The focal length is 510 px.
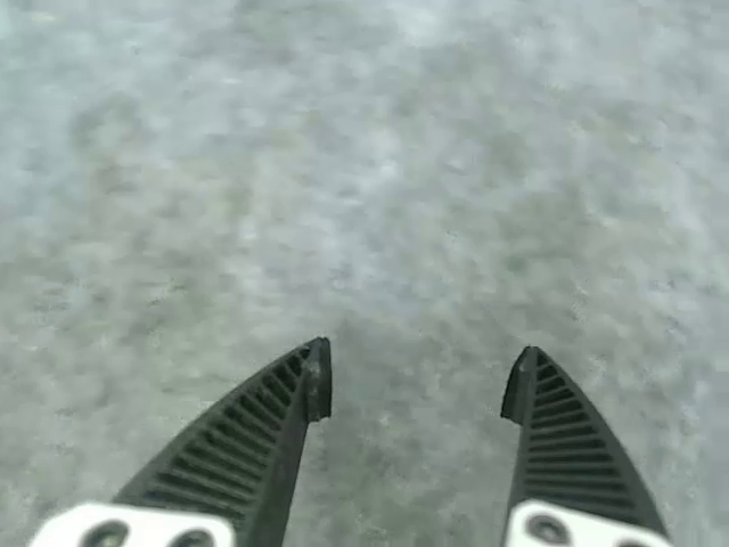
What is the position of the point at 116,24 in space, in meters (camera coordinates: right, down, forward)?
(-0.068, -0.065, 0.134)

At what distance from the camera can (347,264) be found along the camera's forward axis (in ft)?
0.461

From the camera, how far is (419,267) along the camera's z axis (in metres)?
0.145

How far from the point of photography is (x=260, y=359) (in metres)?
0.134

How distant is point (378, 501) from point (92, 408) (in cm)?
7.5

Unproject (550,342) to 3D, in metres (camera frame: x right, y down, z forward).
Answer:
(0.051, 0.020, 0.151)

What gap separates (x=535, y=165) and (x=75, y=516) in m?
0.139

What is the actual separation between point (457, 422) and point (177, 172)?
0.331 ft

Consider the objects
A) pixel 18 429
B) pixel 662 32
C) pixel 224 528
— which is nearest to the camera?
pixel 224 528

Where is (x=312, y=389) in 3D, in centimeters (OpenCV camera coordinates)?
(-1.4, 2.5, 11.2)

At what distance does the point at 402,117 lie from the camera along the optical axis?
14.7 centimetres

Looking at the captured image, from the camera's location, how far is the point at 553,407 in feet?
0.339

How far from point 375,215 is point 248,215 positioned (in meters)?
0.034

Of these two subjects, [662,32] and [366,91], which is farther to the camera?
[662,32]

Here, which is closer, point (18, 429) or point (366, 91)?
point (18, 429)

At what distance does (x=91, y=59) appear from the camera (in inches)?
5.20

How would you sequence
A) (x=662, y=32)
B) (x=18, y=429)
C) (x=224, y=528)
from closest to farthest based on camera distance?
1. (x=224, y=528)
2. (x=18, y=429)
3. (x=662, y=32)

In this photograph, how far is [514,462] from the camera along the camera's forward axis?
5.74 inches

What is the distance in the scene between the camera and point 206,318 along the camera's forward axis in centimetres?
13.2

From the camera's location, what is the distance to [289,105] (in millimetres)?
141

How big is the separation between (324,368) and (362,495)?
0.042m

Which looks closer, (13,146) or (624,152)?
(13,146)

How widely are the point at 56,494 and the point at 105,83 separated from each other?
102 millimetres
